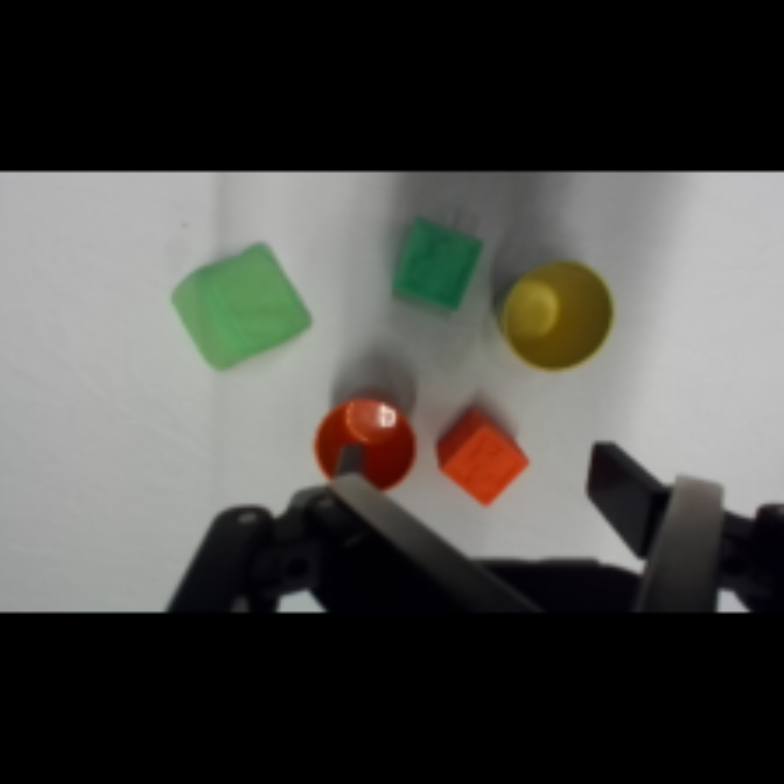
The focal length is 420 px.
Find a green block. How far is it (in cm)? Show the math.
Location: (243, 306)
Endpoints: (190, 334), (288, 280)
Size in the image = √((288 - 190)² + (334 - 280)²) = 112 px
True size ≈ 9.8 cm
Depth = focal length · true size / size in the image = 420 · 9.8 / 112 = 36.8 cm
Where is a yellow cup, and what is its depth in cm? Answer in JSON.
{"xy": [558, 316], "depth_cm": 37.8}
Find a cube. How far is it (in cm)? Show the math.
Location: (477, 456)
Endpoints: (451, 430), (505, 484)
Size in the image = √((505 - 451)² + (484 - 430)²) = 76 px
True size ≈ 6.7 cm
Depth = focal length · true size / size in the image = 420 · 6.7 / 76 = 37.0 cm
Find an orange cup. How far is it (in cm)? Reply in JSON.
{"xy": [386, 439], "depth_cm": 40.7}
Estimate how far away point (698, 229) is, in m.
0.364
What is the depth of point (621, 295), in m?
0.378
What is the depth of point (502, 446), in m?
0.362
